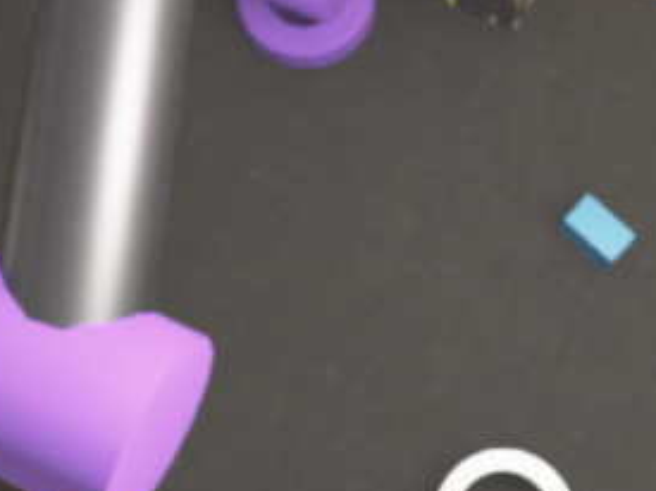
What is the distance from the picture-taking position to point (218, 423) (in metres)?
1.003

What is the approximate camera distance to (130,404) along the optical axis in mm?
492

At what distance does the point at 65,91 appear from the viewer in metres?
0.507

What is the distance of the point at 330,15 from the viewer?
956 mm

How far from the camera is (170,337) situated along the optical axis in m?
0.518

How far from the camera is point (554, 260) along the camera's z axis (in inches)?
39.35

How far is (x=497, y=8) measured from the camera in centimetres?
100.9

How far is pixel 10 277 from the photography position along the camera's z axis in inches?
20.27
